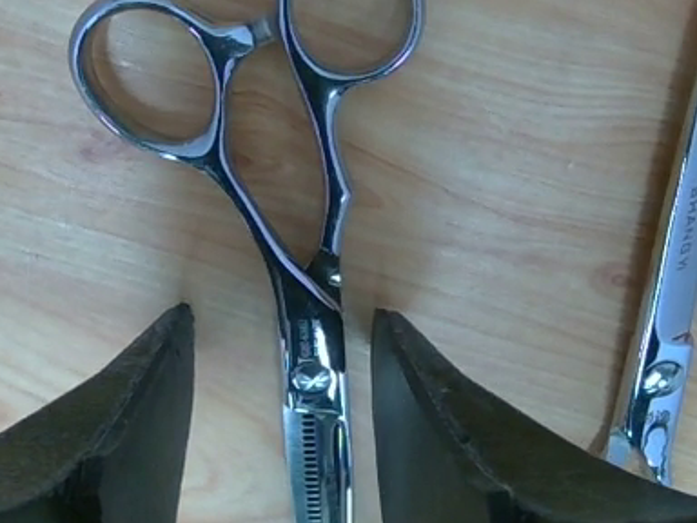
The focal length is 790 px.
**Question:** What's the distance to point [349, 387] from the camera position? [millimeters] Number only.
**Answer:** 156

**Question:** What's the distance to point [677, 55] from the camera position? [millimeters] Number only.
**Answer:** 131

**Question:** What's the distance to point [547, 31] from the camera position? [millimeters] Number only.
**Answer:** 128

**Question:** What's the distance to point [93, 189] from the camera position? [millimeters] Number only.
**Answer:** 136

